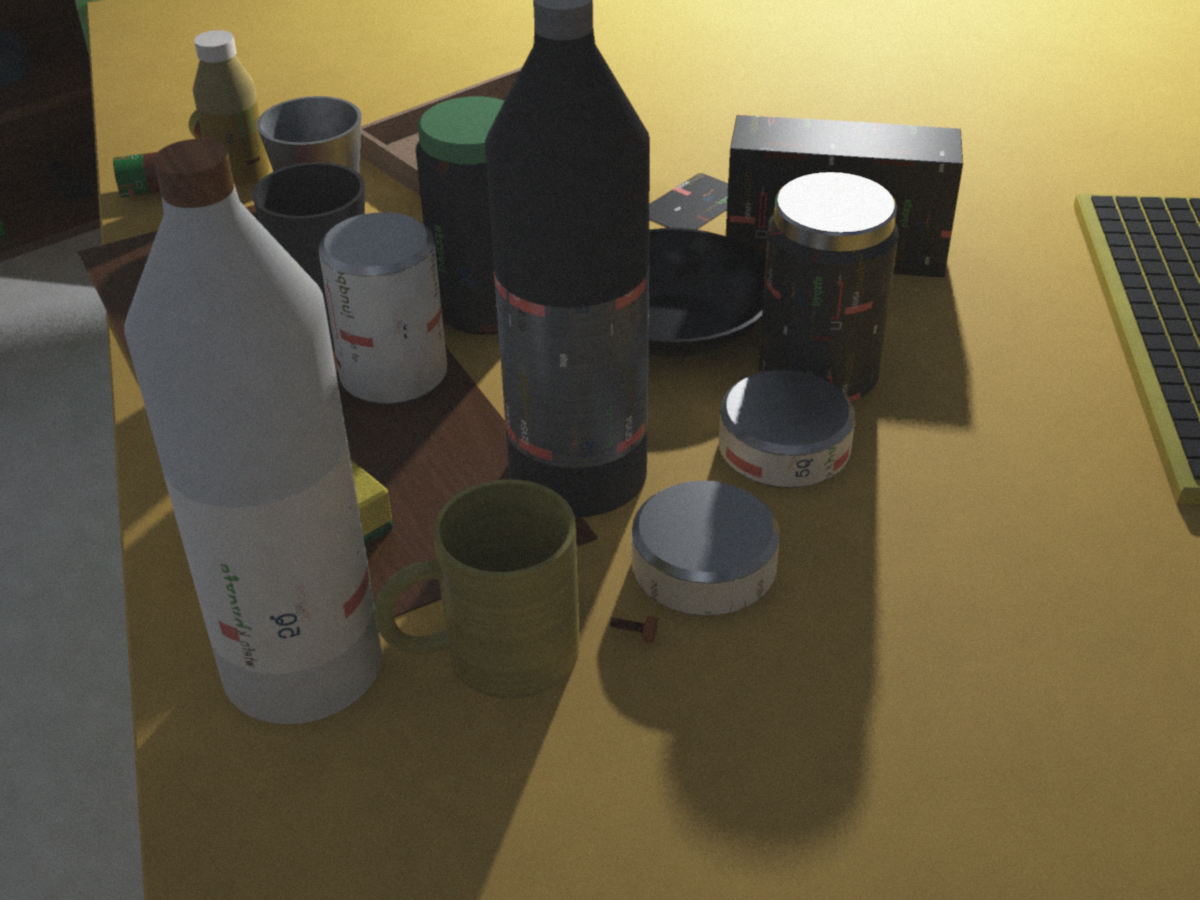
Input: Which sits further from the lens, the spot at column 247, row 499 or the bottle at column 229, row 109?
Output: the bottle at column 229, row 109
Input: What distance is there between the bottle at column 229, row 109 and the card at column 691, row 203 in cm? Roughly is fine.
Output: 37 centimeters
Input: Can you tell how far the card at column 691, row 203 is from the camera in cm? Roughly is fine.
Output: 117 centimeters
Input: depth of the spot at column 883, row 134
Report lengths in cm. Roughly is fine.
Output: 105 centimeters
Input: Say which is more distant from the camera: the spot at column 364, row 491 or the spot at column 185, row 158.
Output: the spot at column 364, row 491
